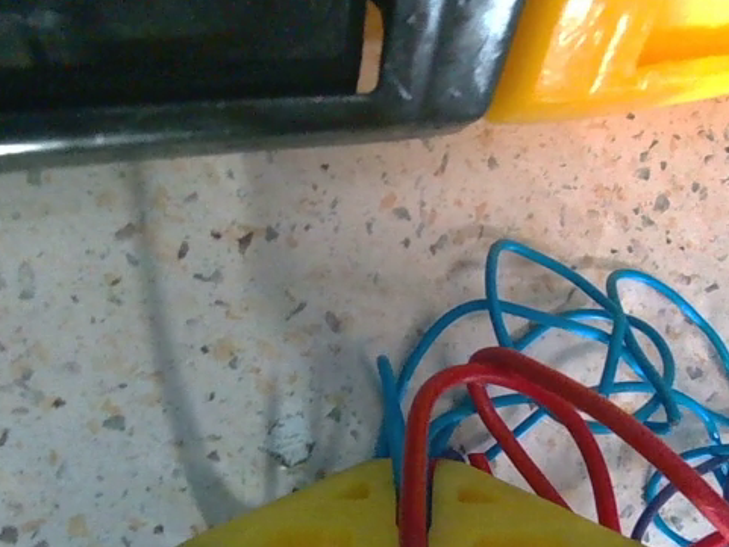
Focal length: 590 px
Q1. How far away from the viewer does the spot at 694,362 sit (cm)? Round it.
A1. I'd estimate 11 cm.

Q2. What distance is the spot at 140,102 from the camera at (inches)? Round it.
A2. 2 in or so.

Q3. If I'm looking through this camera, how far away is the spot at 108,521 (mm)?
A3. The spot at 108,521 sits about 88 mm away.

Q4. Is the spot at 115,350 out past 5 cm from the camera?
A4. Yes

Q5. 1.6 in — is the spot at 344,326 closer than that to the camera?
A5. No

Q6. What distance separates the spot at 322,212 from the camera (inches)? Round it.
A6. Around 4 in.

